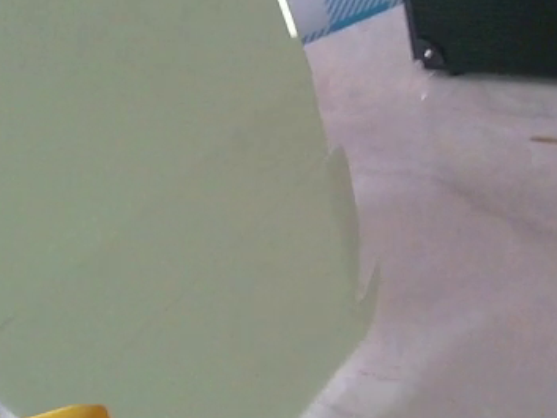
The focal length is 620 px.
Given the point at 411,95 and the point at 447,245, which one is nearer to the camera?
the point at 447,245

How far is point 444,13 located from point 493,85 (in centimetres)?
8.1

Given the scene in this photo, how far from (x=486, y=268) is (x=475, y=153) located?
12.8cm

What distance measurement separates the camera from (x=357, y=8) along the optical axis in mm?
796

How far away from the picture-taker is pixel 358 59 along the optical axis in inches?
26.16

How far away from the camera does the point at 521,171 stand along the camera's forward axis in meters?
0.446

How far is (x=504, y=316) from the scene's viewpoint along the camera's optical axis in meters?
0.354

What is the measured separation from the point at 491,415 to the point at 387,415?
0.180 ft

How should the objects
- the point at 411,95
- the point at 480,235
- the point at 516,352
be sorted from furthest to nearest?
the point at 411,95
the point at 480,235
the point at 516,352

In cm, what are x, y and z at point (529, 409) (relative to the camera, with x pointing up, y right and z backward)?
(-10.3, 12.8, -30.5)

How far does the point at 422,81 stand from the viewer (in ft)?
1.936

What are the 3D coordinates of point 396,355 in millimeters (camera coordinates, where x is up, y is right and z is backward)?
(-85, 69, -356)

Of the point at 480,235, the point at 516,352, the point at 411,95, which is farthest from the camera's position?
the point at 411,95

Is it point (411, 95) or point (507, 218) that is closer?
point (507, 218)

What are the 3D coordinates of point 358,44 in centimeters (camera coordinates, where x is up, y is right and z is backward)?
(18.5, 9.1, -69.3)

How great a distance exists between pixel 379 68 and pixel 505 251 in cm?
30.2

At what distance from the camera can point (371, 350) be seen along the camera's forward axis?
0.364 m

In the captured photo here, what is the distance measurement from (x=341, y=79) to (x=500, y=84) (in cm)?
16.8

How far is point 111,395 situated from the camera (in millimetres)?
223

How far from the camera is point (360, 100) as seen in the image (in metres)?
0.597

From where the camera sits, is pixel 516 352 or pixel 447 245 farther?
pixel 447 245

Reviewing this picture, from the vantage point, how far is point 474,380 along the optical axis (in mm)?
328
